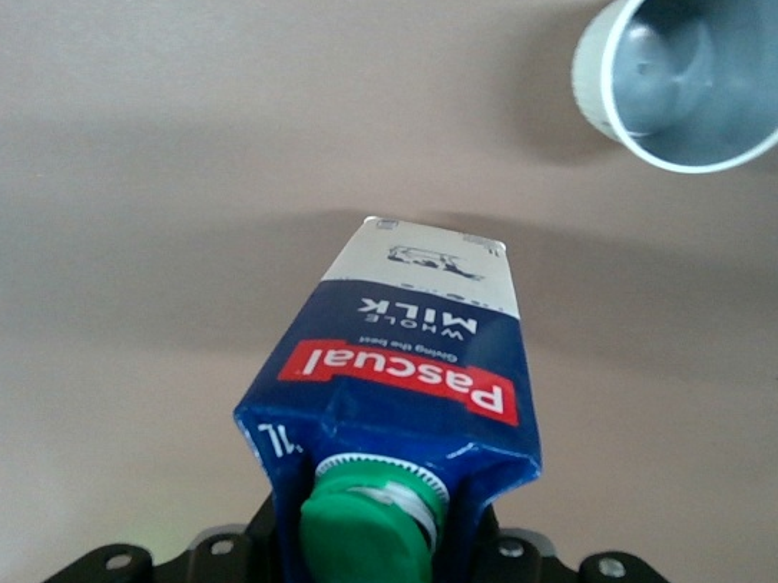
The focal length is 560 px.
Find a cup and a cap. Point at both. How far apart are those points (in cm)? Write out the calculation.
Cup: pixel (697, 69), depth ≈ 29.7 cm
Cap: pixel (363, 542), depth ≈ 11.4 cm
Gap in the image plane ≈ 24.1 cm
Depth gap = 29.7 - 11.4 = 18.3 cm
Straight-line distance = √(gap in the image plane² + depth gap²) = √(24.1² + 18.3²) = 30.3 cm
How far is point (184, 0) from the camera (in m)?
0.312
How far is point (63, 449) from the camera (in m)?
0.457
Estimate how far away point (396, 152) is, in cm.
33.5
